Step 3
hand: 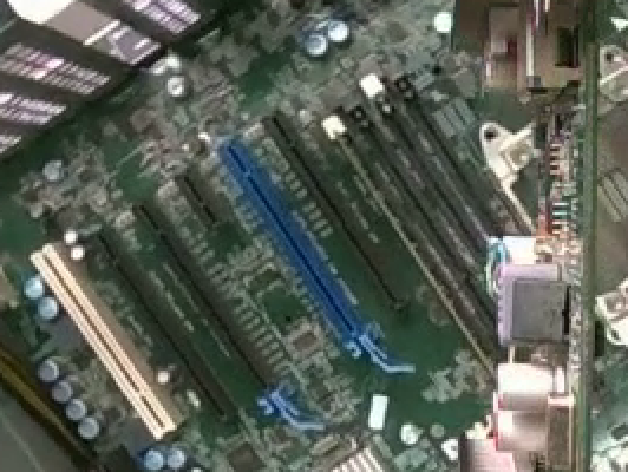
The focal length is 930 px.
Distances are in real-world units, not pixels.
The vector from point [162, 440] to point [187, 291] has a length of six centimetres.
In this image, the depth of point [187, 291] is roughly thirty-eight centimetres.
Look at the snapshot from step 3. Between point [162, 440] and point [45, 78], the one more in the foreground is point [45, 78].
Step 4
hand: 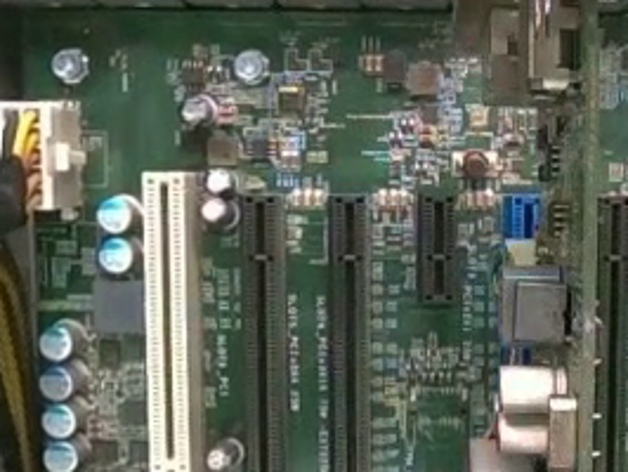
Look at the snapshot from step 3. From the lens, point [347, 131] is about thirty-six centimetres away.
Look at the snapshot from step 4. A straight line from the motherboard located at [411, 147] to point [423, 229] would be two centimetres long.
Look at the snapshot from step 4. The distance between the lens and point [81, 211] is twenty-three centimetres.
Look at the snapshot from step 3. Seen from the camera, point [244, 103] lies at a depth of thirty-eight centimetres.
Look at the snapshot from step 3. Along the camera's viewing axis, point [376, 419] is thirty-seven centimetres out.
